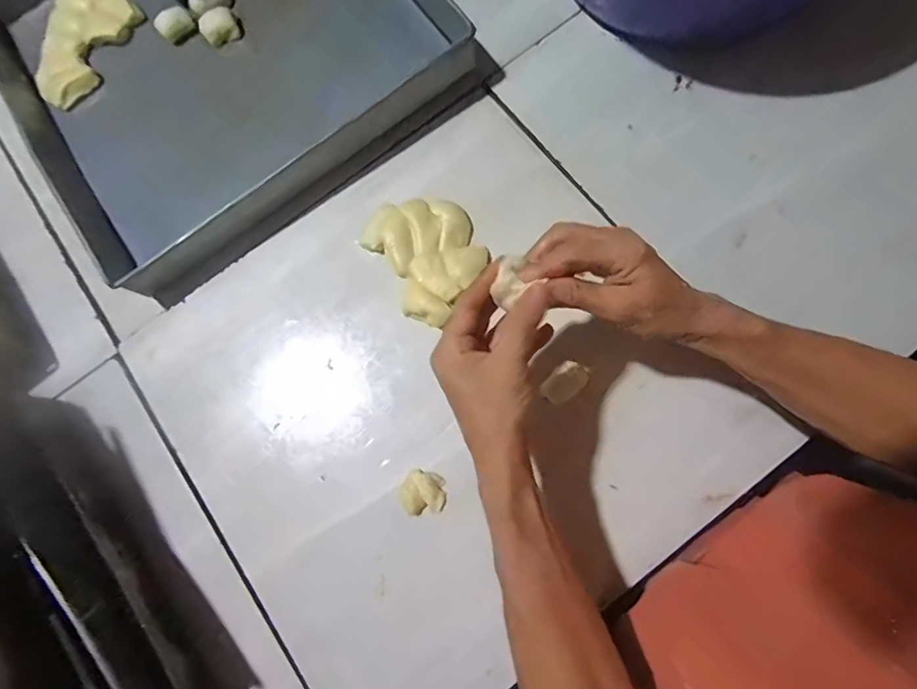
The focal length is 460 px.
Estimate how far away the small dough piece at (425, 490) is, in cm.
42.9
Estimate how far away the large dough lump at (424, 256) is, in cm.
47.8
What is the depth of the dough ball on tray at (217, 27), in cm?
55.7
